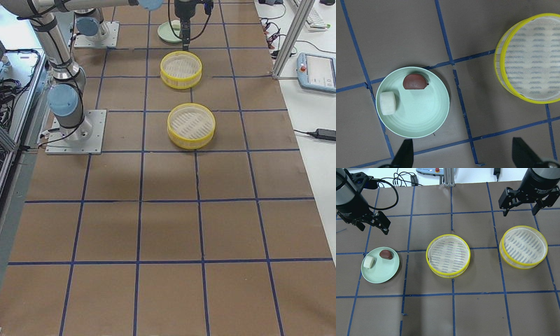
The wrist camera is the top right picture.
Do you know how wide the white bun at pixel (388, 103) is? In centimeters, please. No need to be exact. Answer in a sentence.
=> The white bun at pixel (388, 103) has a width of 4 centimeters.
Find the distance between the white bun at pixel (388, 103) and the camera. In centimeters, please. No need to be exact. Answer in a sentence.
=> The white bun at pixel (388, 103) appears at a camera distance of 43 centimeters.
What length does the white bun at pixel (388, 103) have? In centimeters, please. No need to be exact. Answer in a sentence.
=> The physical length of the white bun at pixel (388, 103) comes to roughly 6 centimeters.
